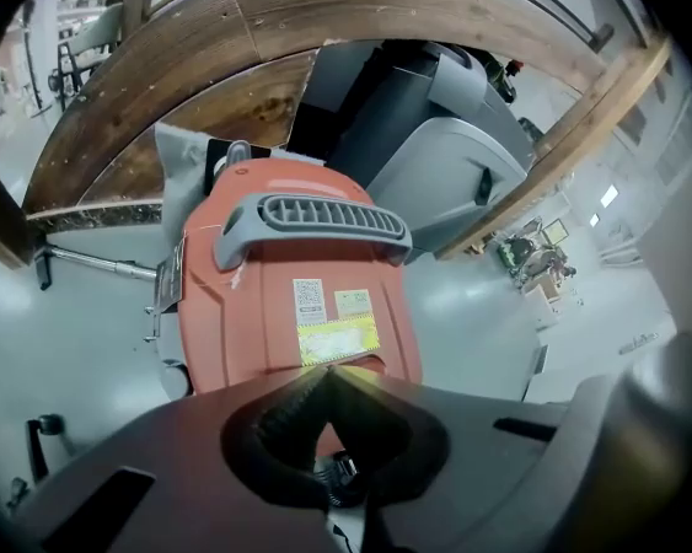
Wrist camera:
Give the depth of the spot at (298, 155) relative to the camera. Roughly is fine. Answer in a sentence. The spot at (298, 155) lies at roughly 269 millimetres from the camera.
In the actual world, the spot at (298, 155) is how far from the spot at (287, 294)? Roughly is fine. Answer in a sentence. The vector from the spot at (298, 155) to the spot at (287, 294) has a length of 261 millimetres.
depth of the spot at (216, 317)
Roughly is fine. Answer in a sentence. Along the camera's viewing axis, the spot at (216, 317) is 99 millimetres out.
